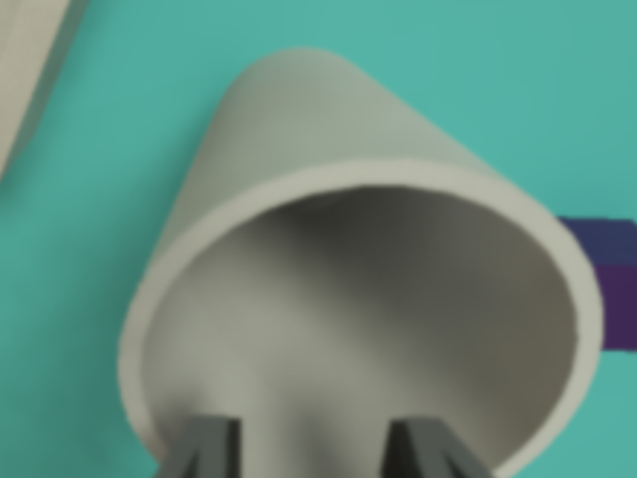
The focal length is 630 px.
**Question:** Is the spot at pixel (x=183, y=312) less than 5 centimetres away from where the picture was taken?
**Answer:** no

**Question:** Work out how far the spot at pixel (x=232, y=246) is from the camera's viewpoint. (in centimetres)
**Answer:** It's roughly 15.2 centimetres from the lens.

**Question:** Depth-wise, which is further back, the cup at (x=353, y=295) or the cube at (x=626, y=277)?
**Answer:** It's the cube.

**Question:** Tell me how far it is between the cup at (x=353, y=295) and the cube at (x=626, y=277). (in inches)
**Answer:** Just about 3.0 inches.

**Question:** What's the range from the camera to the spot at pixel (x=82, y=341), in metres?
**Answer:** Around 0.199 metres.

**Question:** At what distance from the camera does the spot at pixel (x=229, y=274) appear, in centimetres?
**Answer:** The camera is 14.2 centimetres from the spot at pixel (x=229, y=274).

